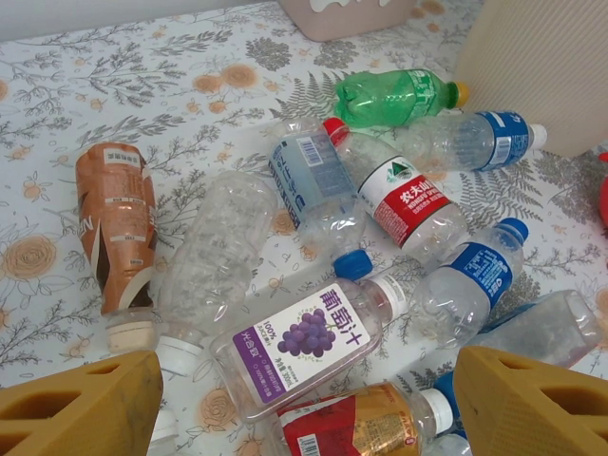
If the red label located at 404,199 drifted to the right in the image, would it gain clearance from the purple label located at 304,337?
yes
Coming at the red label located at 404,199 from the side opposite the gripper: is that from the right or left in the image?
right
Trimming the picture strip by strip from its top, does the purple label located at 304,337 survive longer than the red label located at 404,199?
yes
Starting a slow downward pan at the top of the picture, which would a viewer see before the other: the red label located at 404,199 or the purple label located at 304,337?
the red label
